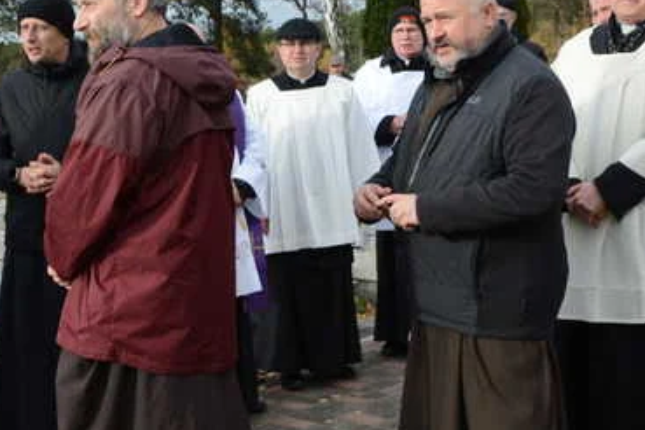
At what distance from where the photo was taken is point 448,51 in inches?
132

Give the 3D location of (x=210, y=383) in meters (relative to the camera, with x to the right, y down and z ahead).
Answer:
(-0.34, 0.51, 3.19)

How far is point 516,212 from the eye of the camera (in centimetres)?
317

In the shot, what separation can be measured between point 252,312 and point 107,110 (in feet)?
11.6

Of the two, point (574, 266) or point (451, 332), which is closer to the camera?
point (451, 332)

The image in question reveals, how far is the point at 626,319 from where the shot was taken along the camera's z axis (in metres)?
3.94

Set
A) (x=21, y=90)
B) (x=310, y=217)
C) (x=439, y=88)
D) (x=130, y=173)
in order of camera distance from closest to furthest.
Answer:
(x=130, y=173) < (x=439, y=88) < (x=21, y=90) < (x=310, y=217)

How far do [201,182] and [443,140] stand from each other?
805 millimetres

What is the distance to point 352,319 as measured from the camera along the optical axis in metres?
6.53

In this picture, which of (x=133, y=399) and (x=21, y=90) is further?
(x=21, y=90)

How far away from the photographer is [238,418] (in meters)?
3.28

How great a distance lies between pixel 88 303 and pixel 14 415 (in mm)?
2073

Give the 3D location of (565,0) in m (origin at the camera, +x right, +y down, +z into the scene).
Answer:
(9.33, -8.22, 41.42)

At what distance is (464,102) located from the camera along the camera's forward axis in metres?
3.39

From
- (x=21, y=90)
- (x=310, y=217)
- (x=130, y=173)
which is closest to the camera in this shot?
(x=130, y=173)

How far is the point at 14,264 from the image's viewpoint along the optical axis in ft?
15.8

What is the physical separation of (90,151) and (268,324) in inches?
139

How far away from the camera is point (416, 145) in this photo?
3.55m

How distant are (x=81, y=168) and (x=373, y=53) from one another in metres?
13.8

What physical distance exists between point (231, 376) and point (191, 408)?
0.23 m

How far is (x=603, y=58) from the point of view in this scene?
13.4ft

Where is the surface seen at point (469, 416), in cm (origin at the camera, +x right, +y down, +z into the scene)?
(47, 64, 340)

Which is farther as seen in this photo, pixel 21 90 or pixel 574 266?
pixel 21 90
